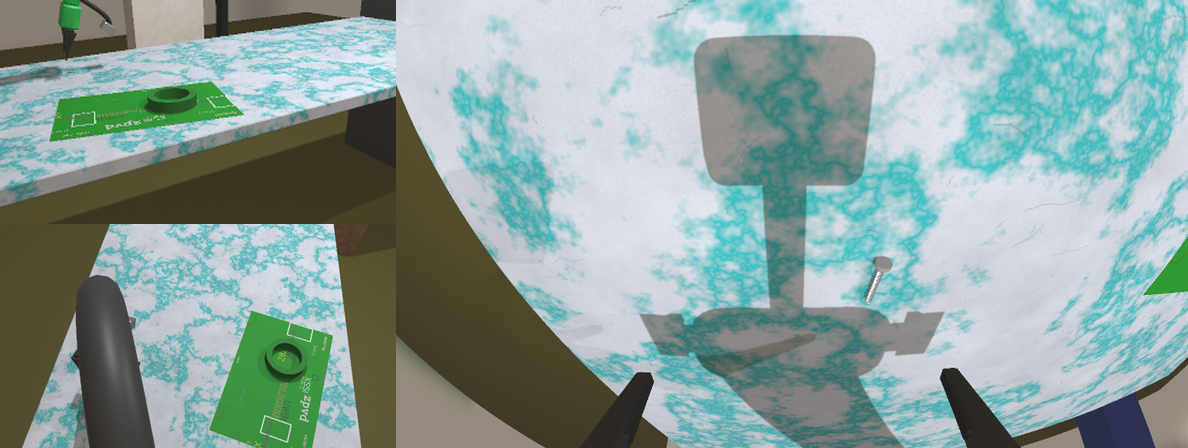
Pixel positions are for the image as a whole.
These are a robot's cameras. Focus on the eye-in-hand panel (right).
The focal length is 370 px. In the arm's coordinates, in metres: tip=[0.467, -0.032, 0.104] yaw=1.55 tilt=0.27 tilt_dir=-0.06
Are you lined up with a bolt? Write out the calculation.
Bolt: at (882, 267)
Spot straight below the gripper: (796, 287)
Offset right in the picture ≈ 0.033 m
Offset up in the picture ≈ 0.019 m
Picture right, in the arm's axes = (cos(yaw), sin(yaw)) = (cos(1.55), sin(1.55)) = (0.021, 1.000)
Picture up, in the arm's axes = (-sin(yaw), cos(yaw)) = (-1.000, 0.021)
Move = offset right × picture right + offset up × picture up = 0.033 × (0.021, 1.000) + 0.019 × (-1.000, 0.021) = (-0.018, 0.033) m
New position = tip + move = (0.467, -0.032) + (-0.018, 0.033) = (0.449, 0.001) m
Length of the move = √((-0.018)² + 0.033²) = 0.038 m
Lined up (within 0.02 m)? 0.038 ≥ 0.02, so no
